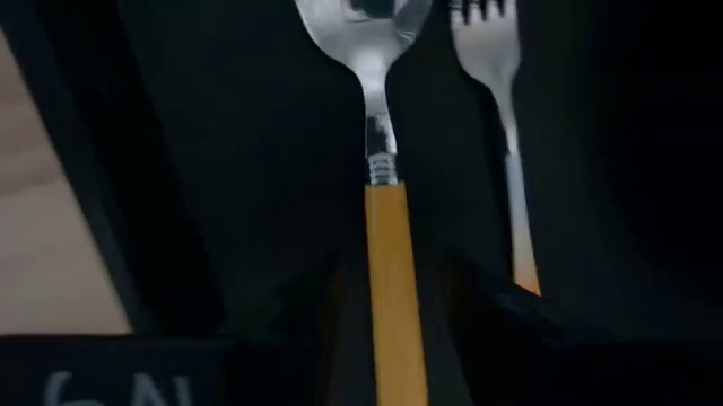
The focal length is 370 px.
Operator: displacement to the spoon at <384, 169>, fingertip origin, gripper axes
I need it in inches. No need to be exact.
Robot: Left: 0 inches / up: 1 inch / forward: 0 inches
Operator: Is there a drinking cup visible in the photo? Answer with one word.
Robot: No
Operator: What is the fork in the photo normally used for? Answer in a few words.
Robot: Picking up food to eat
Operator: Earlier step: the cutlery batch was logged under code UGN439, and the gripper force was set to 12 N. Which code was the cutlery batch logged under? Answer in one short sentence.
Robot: The cutlery batch was logged under code UGN439.
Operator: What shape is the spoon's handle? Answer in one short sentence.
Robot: The spoon's handle is long, narrow and straight.
